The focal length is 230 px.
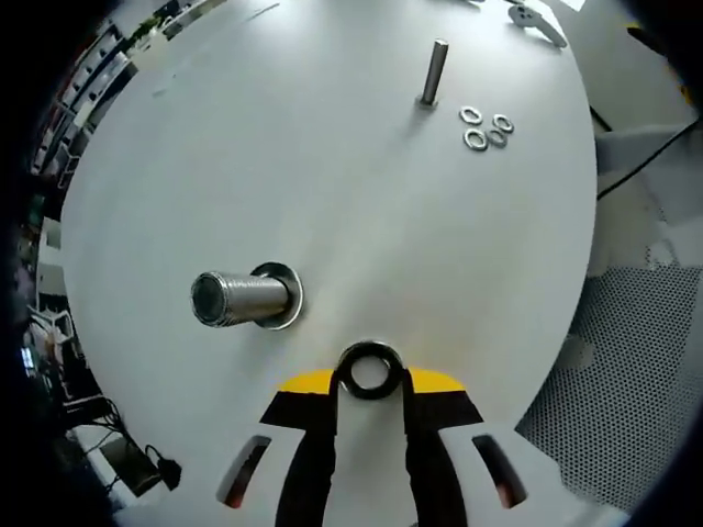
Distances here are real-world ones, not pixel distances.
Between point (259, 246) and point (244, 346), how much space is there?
2.53 inches

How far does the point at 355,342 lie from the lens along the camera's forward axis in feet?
0.412

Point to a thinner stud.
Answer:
[436,73]

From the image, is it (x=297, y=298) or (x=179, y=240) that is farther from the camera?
(x=179, y=240)

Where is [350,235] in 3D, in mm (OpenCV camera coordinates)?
(-9, -19, 132)

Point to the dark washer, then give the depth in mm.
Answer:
[369, 370], 124 mm

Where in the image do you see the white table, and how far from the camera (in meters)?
[363,220], 0.132 meters

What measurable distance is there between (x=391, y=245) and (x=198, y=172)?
16.7 cm

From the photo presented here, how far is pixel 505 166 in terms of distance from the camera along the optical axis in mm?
134

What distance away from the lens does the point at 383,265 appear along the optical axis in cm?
12.9

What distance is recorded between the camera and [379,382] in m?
0.123

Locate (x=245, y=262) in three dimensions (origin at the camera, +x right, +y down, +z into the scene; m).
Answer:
(-0.077, -0.003, 0.132)

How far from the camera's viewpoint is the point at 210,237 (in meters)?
0.135

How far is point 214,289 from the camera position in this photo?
64mm

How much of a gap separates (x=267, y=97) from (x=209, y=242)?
13.3cm

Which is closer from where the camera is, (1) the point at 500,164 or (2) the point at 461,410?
(2) the point at 461,410

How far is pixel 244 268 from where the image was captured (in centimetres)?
13.2

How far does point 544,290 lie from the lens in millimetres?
124

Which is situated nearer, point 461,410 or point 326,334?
point 461,410

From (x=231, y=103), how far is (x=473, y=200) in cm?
22.7

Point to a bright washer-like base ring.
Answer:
(283,296)

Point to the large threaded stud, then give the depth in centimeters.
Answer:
(235,298), 6.9 centimeters
